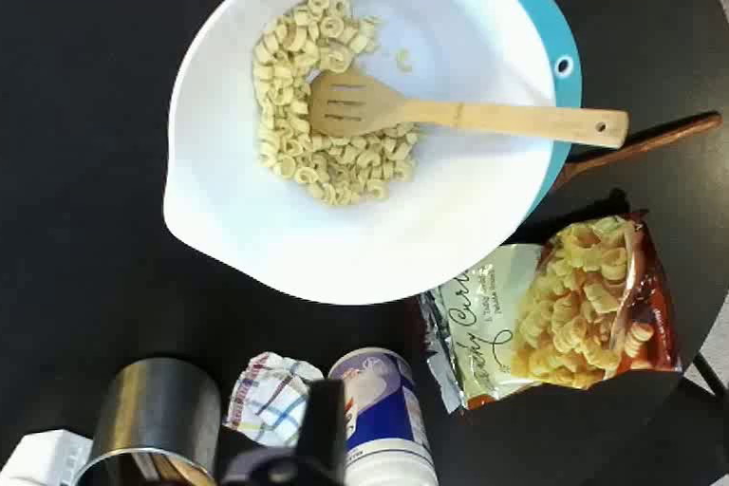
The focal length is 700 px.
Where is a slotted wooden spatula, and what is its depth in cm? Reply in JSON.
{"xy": [360, 105], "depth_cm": 61.9}
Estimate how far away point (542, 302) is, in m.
0.78
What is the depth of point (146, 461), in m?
0.77
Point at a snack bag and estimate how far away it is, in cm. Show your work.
Location: (550, 316)
Edge pixels: (431, 335), (665, 289)
Span in the image = √((665 − 431)² + (335 − 289)²) = 238 px
True span ≈ 27.8 cm
Depth = focal length × true span / span in the image = 700 × 27.8 / 238 = 81.8 cm
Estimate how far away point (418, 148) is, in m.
0.68
